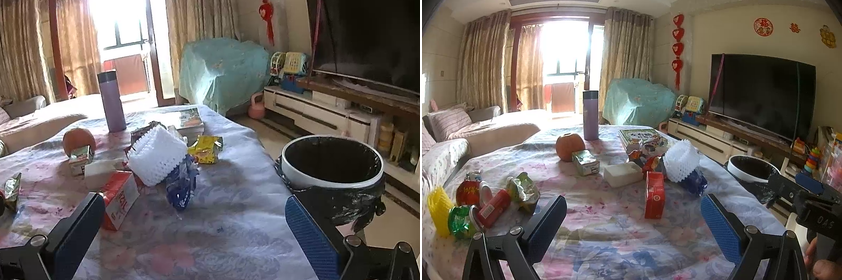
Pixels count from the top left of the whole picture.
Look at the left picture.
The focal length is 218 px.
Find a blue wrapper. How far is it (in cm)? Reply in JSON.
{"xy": [182, 190], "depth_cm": 27.7}
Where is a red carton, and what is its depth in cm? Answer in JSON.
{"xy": [120, 200], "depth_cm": 28.6}
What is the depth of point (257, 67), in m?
1.943
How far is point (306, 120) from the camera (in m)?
1.460
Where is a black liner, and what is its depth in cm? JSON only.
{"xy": [332, 172], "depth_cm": 39.8}
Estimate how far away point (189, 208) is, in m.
0.297
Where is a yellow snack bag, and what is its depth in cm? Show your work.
Pixel: (205, 149)
Endpoints: (205, 135), (205, 164)
Size in the image = 164 - 135 = 29 px
Physical size ≈ 5.3 cm
Distance from the camera = focal length · physical size / size in the image = 218 · 5.3 / 29 = 39.8 cm
